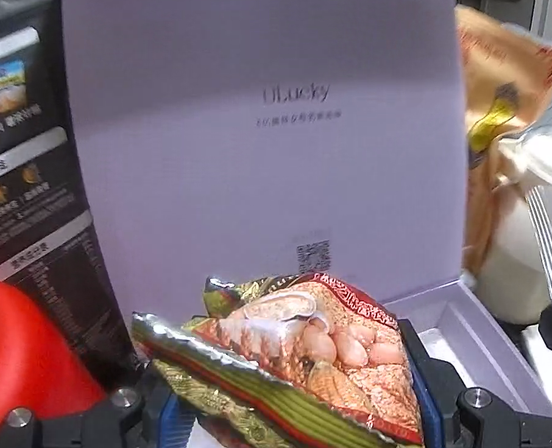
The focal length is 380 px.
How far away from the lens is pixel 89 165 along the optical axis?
163 millimetres

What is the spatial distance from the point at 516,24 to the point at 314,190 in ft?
6.804

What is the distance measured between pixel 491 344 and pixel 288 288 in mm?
192

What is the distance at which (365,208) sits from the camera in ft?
0.674

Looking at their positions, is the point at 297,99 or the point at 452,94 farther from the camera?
the point at 452,94

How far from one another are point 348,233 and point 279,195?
0.153 feet

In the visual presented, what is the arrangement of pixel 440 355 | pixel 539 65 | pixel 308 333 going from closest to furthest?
1. pixel 308 333
2. pixel 539 65
3. pixel 440 355

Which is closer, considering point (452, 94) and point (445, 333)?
point (452, 94)

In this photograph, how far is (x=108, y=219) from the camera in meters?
0.173

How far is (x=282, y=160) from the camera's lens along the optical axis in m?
0.186

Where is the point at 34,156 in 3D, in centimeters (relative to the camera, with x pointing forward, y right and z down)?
(15.1, -11.7, -3.2)

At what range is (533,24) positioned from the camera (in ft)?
4.246

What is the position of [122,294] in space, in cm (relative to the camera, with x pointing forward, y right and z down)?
(18.4, -8.2, 3.7)

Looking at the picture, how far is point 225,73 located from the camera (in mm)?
167

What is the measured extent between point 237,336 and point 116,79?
13.6 centimetres

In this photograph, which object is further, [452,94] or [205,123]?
[452,94]

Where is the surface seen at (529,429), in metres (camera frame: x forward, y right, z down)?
(0.061, 0.057, 0.047)

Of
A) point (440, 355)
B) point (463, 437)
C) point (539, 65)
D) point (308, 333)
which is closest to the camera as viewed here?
point (463, 437)

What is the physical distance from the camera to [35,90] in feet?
0.471

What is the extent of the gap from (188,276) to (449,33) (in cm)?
20.8

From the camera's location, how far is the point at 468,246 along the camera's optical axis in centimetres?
25.2

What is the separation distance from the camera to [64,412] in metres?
0.112

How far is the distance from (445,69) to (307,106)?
9.2 centimetres
